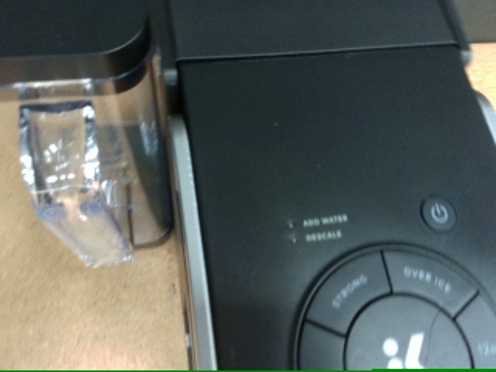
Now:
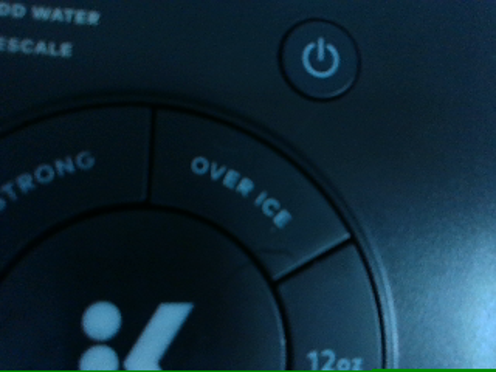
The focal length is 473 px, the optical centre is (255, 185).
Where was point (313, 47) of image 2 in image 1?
[434, 208]
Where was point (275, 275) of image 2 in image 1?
[452, 314]
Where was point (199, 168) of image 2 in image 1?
[407, 272]
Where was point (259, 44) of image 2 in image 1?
[412, 212]
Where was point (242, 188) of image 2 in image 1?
[427, 277]
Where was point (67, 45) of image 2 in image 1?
[339, 231]
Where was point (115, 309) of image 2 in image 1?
[394, 341]
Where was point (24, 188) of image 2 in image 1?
[344, 295]
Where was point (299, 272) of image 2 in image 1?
[462, 311]
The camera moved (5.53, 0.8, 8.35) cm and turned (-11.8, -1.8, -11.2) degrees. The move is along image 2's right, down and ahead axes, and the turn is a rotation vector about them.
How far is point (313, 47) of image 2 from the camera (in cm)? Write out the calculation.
In image 1: (434, 208)
Lens distortion: small
With the camera's turn undone = (434, 208) rotated by (11.8, 1.8, 11.2) degrees = (453, 147)
Shift in x = 453 - 313 = 140 px
Pixels from centre = 453 - 255 = 198 px
Depth = (focal length * move right - pixels from centre * move ahead) / shift = (473 * 5.53 - 198 * 8.35) / 140 = (2615.69 - 1653.3) / 140 = 962.39 / 140 = 6.9 cm
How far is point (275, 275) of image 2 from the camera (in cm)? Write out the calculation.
In image 1: (452, 314)
Lens distortion: small
With the camera's turn undone = (452, 314) rotated by (11.8, 1.8, 11.2) degrees = (442, 251)
Shift in x = 442 - 275 = 167 px
Pixels from centre = 442 - 255 = 187 px
Depth = (focal length * move right - pixels from centre * move ahead) / shift = (473 * 5.53 - 187 * 8.35) / 167 = (2615.69 - 1561.45) / 167 = 1054.24 / 167 = 6.3 cm
